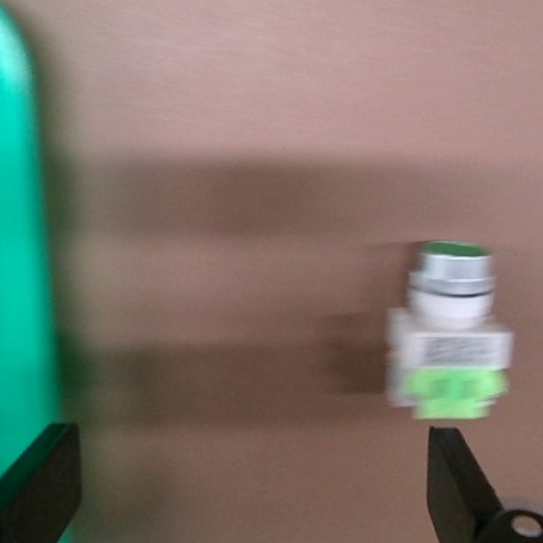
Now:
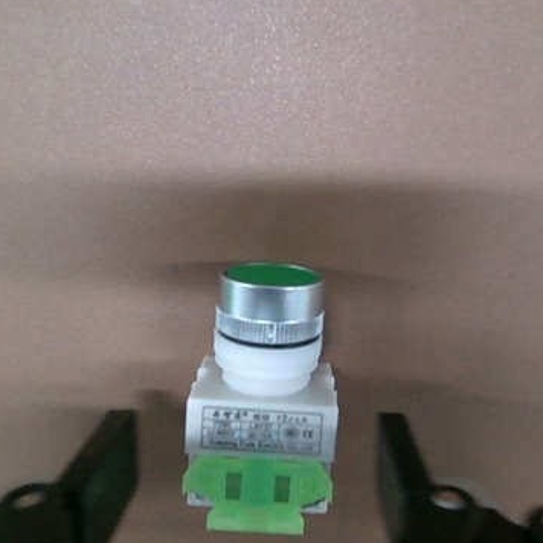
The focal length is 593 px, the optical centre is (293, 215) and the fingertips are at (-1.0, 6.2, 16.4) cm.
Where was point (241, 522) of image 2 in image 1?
[445, 412]
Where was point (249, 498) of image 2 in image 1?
[451, 395]
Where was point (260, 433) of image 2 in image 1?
[457, 353]
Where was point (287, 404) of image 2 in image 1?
[473, 334]
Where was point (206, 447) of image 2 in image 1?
[424, 364]
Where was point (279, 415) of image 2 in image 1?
[468, 341]
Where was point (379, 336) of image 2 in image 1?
[517, 287]
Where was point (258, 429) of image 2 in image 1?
[456, 350]
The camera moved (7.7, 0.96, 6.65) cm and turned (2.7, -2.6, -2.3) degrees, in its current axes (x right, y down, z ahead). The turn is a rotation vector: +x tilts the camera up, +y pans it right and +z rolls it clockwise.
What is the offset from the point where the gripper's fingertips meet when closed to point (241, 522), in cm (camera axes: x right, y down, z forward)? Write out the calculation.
In image 1: (445, 412)
Lens distortion: small
Without the rotation = (445, 412) rotated by (-2.7, 2.6, 2.3) degrees = (468, 453)
Parallax in x = 468 − 241 = 227 px
Pixels from centre = 468 − 293 = 175 px
Depth = (focal length × move right − pixels from centre × move ahead) ÷ parallax = (593 × 7.7 − 175 × 6.65) ÷ 227 = (4566.1 − 1163.75) ÷ 227 = 3402.35 ÷ 227 = 15.0 cm
Right of the camera = (x − centre x) × depth ÷ focal length = (241 − 293) × 15.0 ÷ 593 = -1.3 cm
Down from the camera = (y − centre y) × depth ÷ focal length = (522 − 215) × 15.0 ÷ 593 = 7.8 cm
Offset = (right, down, depth) − fingertips = (-1.3, 7.8, 15.0) − (-1.0, 6.2, 16.4) = (-0.3, 1.6, -1.4) cm
Is that point where the fingertips would close? maybe
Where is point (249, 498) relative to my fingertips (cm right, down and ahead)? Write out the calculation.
In image 1: (451, 395)
Lens distortion: small
Without the rotation = (451, 395) rotated by (-2.7, 2.6, 2.3) degrees = (475, 436)
Parallax in x = 475 − 249 = 226 px
Pixels from centre = 475 − 293 = 182 px
Depth = (focal length × move right − pixels from centre × move ahead) ÷ parallax = (593 × 7.7 − 182 × 6.65) ÷ 226 = (4566.1 − 1210.3) ÷ 226 = 3355.8 ÷ 226 = 14.8 cm
Right of the camera = (x − centre x) × depth ÷ focal length = (249 − 293) × 14.8 ÷ 593 = -1.1 cm
Down from the camera = (y − centre y) × depth ÷ focal length = (498 − 215) × 14.8 ÷ 593 = 7.1 cm
Offset = (right, down, depth) − fingertips = (-1.1, 7.1, 14.8) − (-1.0, 6.2, 16.4) = (-0.1, 0.9, -1.6) cm
Is that point where the fingertips would close? yes
